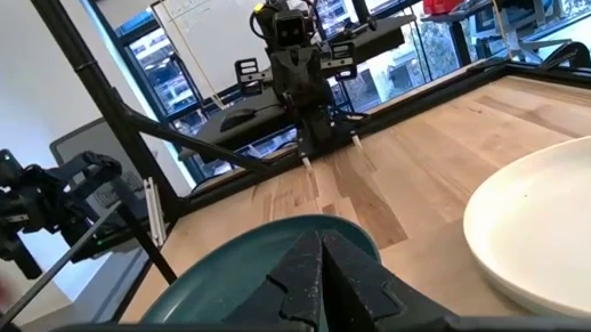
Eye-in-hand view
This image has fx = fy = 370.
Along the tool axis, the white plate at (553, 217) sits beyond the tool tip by 0.153 m.
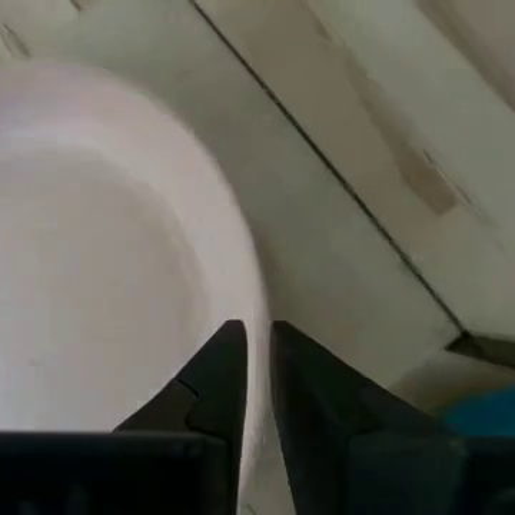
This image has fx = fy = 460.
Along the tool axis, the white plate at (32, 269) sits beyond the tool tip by 0.067 m.
